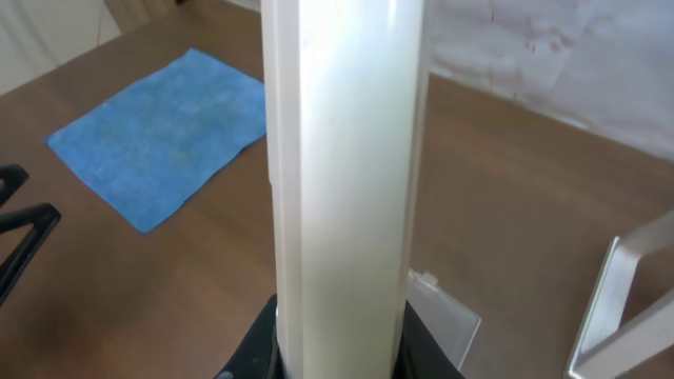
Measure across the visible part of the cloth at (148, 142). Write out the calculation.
Actual size ~ 30.9 cm
Endpoints: (94, 189), (234, 68)
Apparent size = sqrt((234 - 94)**2 + (189 - 68)**2) = 185 px
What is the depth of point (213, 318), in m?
0.367
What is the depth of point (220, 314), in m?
0.369
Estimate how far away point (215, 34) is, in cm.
72.1
